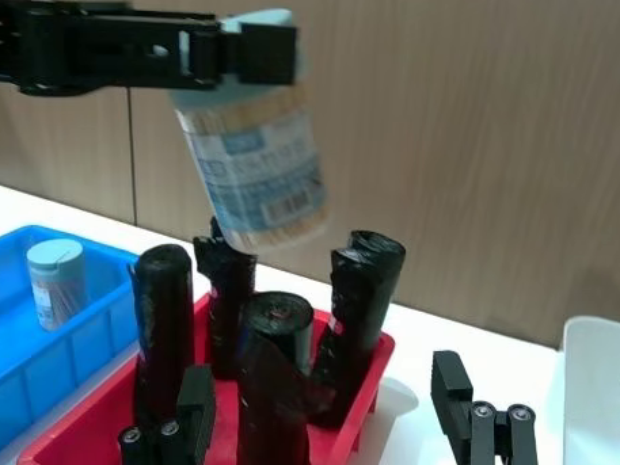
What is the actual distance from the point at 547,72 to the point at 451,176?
0.446 ft

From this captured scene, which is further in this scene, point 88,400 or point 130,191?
point 130,191

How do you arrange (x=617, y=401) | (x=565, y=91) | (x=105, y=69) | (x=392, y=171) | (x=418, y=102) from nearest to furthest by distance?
(x=105, y=69) < (x=617, y=401) < (x=565, y=91) < (x=418, y=102) < (x=392, y=171)

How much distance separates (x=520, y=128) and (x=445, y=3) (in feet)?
0.456

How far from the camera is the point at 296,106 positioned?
7.06 inches

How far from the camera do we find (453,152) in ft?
1.792

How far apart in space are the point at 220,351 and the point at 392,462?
17.1 centimetres

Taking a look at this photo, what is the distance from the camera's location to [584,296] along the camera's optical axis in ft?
1.813

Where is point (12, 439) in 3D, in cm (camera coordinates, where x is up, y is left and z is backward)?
(-15.8, 22.6, -41.2)

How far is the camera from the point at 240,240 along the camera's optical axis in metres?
0.203

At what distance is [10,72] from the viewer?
0.152 metres

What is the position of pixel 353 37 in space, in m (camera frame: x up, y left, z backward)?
(0.201, -0.045, -0.539)

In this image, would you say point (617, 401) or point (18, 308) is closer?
point (617, 401)

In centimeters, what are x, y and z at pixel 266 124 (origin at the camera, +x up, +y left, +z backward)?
(3.6, 1.4, -17.5)

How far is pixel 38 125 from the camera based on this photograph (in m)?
0.755

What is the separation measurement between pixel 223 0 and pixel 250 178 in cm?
46.9

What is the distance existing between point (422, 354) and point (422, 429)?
0.344ft

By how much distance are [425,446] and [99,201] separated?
55.4 cm

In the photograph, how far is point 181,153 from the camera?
2.229ft

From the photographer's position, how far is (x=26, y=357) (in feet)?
1.309

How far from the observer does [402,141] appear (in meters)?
0.562

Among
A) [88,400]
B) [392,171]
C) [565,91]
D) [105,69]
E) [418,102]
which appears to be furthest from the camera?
[392,171]

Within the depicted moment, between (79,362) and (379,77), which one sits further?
(379,77)
